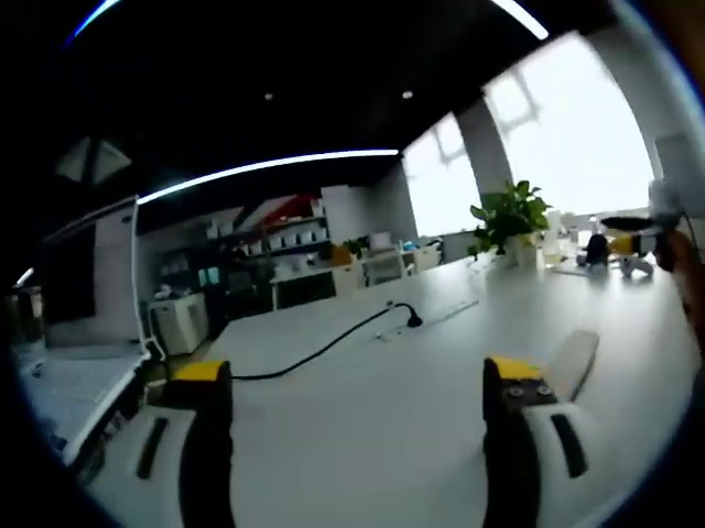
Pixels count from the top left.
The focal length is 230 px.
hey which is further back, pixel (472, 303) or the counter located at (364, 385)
Pixel (472, 303) is more distant.
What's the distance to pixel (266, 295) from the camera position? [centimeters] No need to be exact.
I'd estimate 367 centimeters.
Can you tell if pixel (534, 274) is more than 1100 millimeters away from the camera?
no
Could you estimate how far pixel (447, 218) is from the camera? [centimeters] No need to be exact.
354 centimeters, roughly.
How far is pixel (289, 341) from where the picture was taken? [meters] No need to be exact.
About 0.55 meters from the camera.
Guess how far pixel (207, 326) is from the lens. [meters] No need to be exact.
It's roughly 2.95 meters from the lens.
